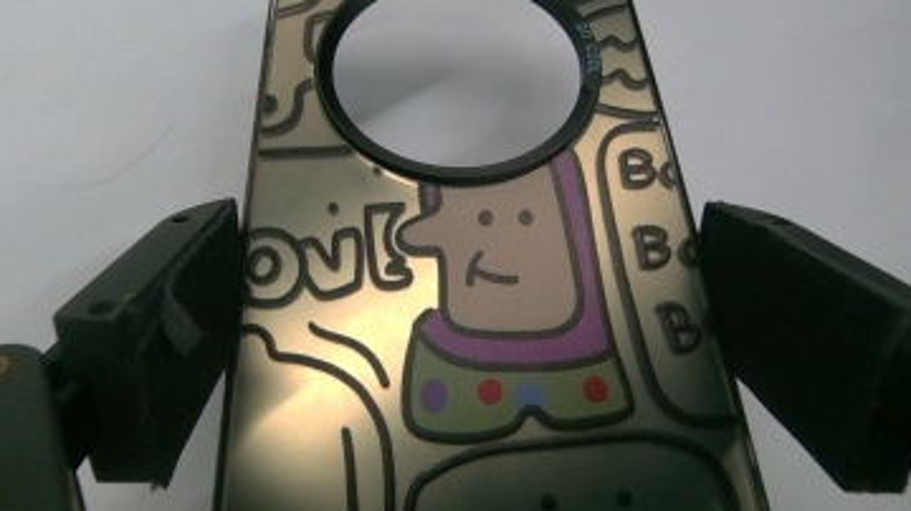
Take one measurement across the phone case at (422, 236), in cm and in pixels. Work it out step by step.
Real span ≈ 7.2 cm
Edges: (246, 236), (692, 236)
Span in pixels = 692 - 246 = 446 px
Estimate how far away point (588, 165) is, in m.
0.093
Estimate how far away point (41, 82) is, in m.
0.139
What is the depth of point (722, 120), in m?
0.150
